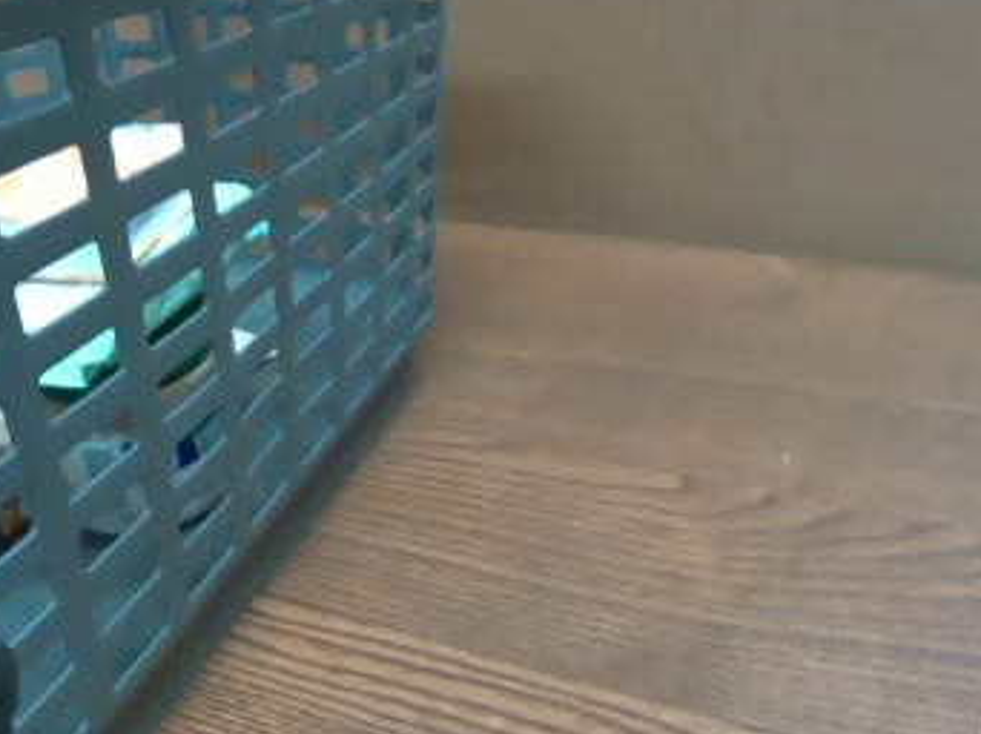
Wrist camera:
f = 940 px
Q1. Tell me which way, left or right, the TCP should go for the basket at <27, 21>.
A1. left

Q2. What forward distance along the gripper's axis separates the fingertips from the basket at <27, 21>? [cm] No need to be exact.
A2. 12 cm

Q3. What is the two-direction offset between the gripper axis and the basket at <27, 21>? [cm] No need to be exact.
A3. left: 9 cm; up: 5 cm

